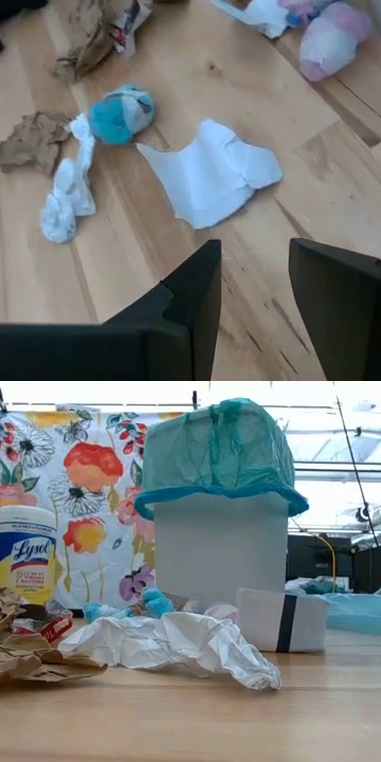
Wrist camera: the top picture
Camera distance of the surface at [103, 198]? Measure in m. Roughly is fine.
0.29 metres.
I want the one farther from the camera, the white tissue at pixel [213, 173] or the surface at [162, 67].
The surface at [162, 67].
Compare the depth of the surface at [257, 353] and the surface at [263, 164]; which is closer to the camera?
The surface at [257, 353].
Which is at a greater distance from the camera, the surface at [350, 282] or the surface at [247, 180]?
The surface at [247, 180].
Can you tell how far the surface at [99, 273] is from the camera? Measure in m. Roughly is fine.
0.26 metres.
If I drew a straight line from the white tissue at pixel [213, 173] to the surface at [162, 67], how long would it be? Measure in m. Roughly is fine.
0.13 metres.
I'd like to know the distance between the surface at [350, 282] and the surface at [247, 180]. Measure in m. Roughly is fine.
0.16 metres.
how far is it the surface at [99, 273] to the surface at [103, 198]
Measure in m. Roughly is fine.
0.06 metres.
